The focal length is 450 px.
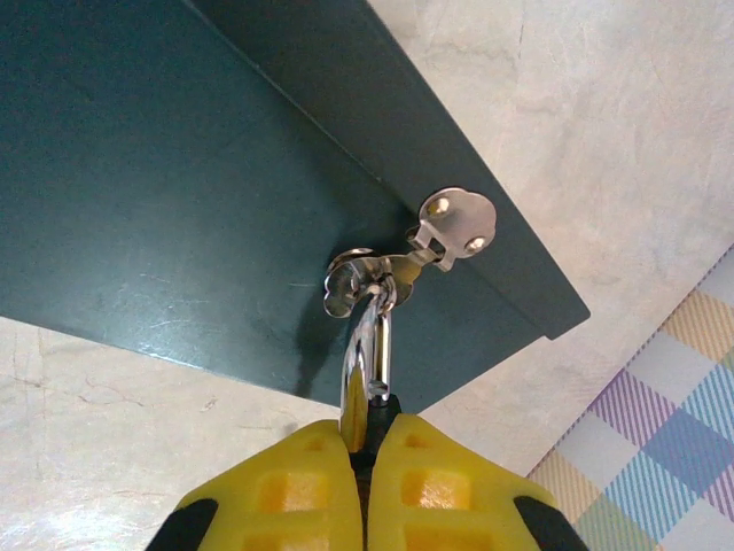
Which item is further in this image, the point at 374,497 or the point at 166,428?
the point at 166,428

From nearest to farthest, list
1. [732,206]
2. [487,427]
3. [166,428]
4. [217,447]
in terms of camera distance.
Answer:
[166,428] → [217,447] → [487,427] → [732,206]

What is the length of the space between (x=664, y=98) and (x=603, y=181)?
0.081 metres

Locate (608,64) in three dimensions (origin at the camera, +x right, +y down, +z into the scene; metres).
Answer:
(0.172, -0.147, 0.310)

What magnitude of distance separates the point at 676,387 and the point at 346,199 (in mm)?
815

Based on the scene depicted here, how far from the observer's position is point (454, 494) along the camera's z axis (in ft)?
0.229

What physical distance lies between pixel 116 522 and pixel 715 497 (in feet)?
2.433

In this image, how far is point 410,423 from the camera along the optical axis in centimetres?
8.6

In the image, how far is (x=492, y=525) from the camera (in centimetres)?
5.7

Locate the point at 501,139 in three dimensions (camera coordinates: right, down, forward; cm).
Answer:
(9.1, -8.9, 28.9)

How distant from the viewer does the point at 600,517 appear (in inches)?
26.59

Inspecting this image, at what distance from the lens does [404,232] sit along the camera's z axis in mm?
85

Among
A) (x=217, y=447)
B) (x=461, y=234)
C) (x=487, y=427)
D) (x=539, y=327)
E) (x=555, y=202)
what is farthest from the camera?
(x=487, y=427)

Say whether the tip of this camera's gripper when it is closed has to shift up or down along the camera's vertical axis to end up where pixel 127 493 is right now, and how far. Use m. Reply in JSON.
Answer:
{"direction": "down", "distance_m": 0.094}

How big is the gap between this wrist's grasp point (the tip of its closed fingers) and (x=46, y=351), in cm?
17.7

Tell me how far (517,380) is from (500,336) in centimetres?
39.3

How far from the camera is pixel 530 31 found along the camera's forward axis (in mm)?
258

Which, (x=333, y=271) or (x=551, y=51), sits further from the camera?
(x=551, y=51)

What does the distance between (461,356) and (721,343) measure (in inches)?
30.28

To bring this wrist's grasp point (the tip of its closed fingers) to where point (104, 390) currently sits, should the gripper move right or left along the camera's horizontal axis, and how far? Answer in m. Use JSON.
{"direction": "left", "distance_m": 0.130}

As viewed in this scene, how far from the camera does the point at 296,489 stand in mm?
71

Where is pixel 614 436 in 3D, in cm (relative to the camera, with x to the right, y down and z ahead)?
(40.5, 25.5, 71.3)

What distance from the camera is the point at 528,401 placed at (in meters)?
0.540

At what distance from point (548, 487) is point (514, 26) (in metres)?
0.717

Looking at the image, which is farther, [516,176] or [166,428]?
[516,176]

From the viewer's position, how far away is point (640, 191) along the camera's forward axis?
428mm

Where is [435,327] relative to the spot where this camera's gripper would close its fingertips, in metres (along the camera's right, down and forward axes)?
(0.018, -0.022, 0.022)
